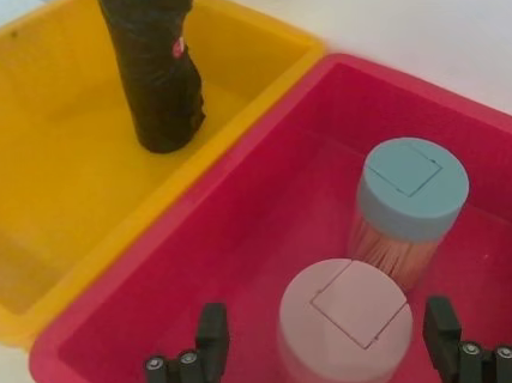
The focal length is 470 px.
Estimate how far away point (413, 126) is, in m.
0.294
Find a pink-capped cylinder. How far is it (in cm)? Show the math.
Pixel: (344, 333)
Endpoints: (278, 337), (412, 329)
Apparent size = √((412 - 278)² + (337 - 329)²) = 134 px
Real size ≈ 4.8 cm
Distance from the camera = focal length · real size / apparent size = 470 · 4.8 / 134 = 16.8 cm
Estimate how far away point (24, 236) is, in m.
0.281
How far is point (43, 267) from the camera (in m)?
0.269
